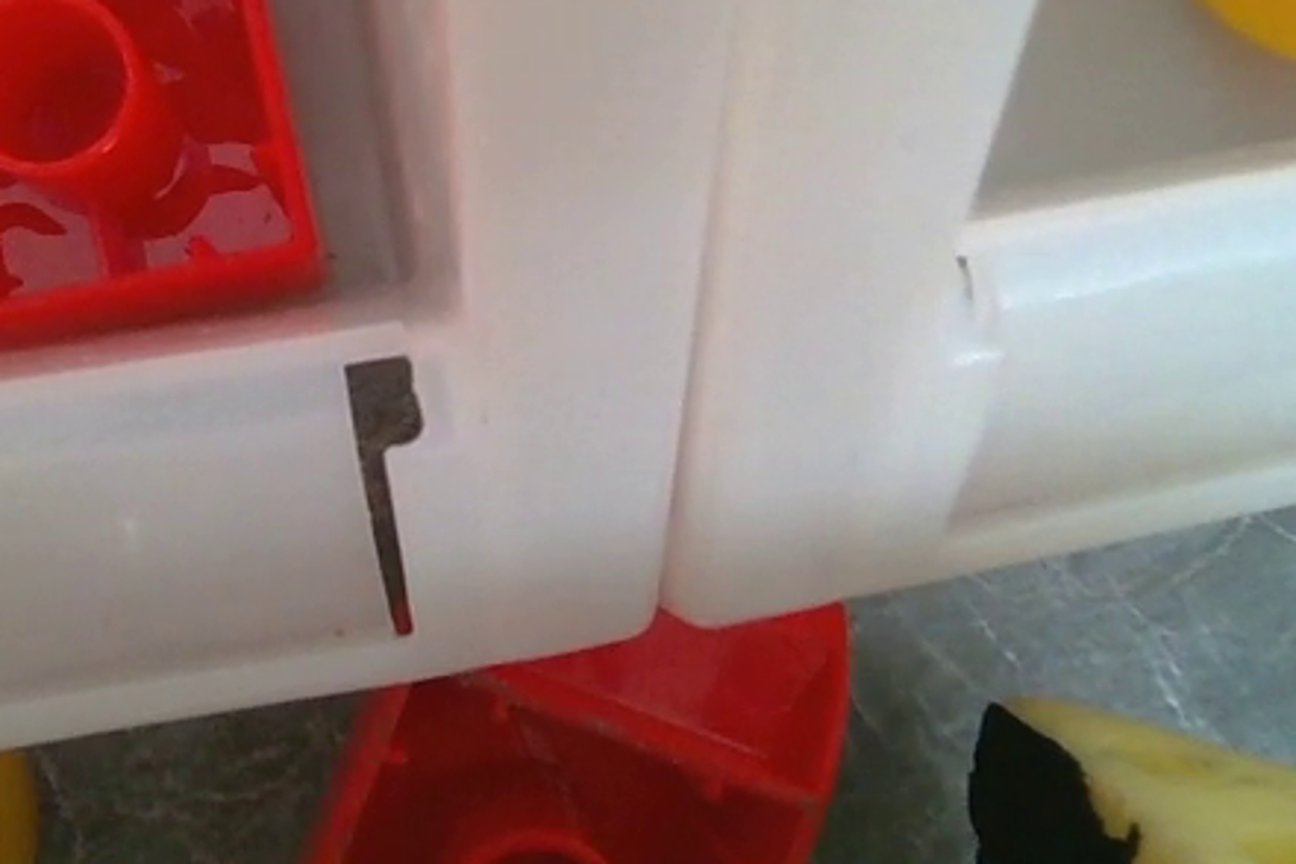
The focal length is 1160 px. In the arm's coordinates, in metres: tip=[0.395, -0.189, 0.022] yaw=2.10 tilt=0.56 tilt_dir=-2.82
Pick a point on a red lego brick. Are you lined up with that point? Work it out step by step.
Red lego brick: pixel (565, 847)
Going straight down, the gripper lands at: (496, 765)
Error right in the picture ≈ 0.003 m
Error up in the picture ≈ -0.002 m
Picture right, in the arm's axes = (cos(yaw), sin(yaw)) = (cos(2.10), sin(2.10)) = (-0.505, 0.863)
Picture up, in the arm's axes = (-sin(yaw), cos(yaw)) = (-0.863, -0.505)
Move = error right * picture right + error up * picture up = 0.003 * (-0.505, 0.863) + (-0.002) * (-0.863, -0.505) = (0.000, 0.004) m
Target = tip + move = (0.395, -0.189) + (0.000, 0.004) = (0.395, -0.185) m
Length of the move = sqrt(0.000^2 + 0.004^2) = 0.004 m
Lined up (within 0.02 m)? 0.004 < 0.02, so yes
